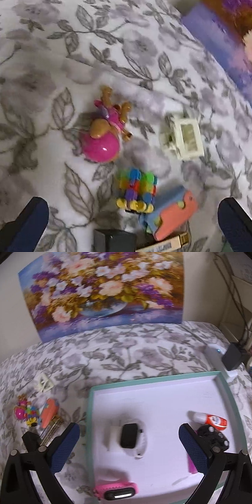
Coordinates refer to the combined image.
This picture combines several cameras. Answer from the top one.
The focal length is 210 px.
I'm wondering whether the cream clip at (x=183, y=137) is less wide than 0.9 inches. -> no
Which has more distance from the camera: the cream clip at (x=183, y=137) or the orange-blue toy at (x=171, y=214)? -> the cream clip
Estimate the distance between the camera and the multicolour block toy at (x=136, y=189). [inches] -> 8.0 inches
